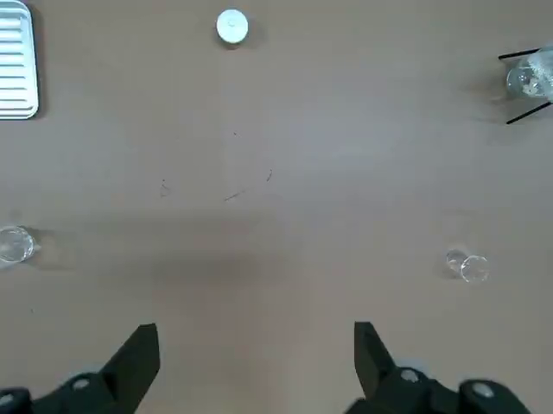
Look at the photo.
Tell me the distance from the viewpoint to the point at column 246, row 265. I need it in mm. A rough figure will do. Answer: 632 mm.
Is the point at column 205, row 116 at less than 400 mm from the camera? Answer: No.
Which is nearer in depth, the point at column 359, row 362 or the point at column 41, row 218? Answer: The point at column 359, row 362.
From the camera, how far is the point at column 465, row 288? I need it in mm. A rough figure will do. Answer: 638 mm.
Could you estimate how far the point at column 307, row 88 is from the camera? I need it in mm. A rough figure will do. Answer: 597 mm.
How far off is the point at column 267, row 345 from whoever took this picture? I need it in mm. A rough figure will do. Answer: 649 mm.
